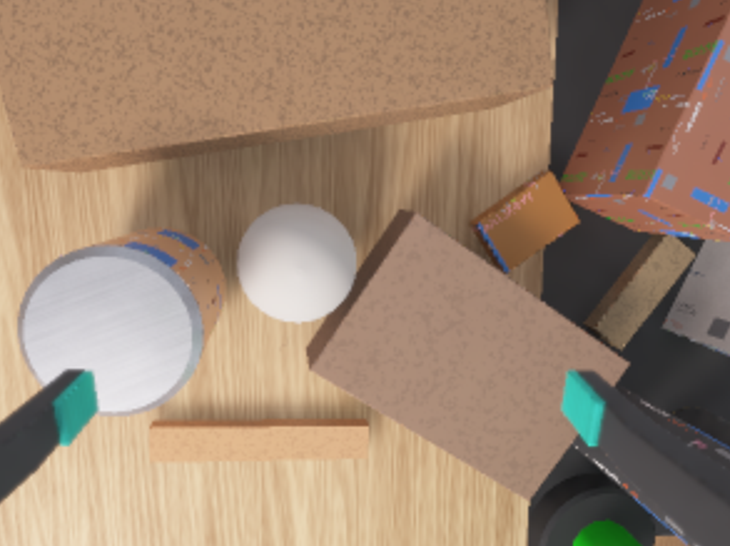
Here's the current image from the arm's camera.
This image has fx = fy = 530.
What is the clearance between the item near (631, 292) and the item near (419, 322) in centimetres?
~0.8 centimeters
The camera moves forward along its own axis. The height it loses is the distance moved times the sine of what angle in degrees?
~77 deg
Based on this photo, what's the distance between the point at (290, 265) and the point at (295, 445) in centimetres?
~13.6 centimeters
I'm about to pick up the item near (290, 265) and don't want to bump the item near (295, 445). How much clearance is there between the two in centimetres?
~7.8 centimeters
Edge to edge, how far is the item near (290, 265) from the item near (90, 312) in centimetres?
~1.2 centimeters
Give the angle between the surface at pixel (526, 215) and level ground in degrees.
~0 deg
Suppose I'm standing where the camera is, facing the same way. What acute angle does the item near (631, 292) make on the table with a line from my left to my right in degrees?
~53 deg
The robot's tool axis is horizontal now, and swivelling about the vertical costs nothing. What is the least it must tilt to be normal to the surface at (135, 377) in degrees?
~90 deg
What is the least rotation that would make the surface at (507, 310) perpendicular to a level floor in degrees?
~90 deg
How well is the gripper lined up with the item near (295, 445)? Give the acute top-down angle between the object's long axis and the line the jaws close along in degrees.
~2 deg
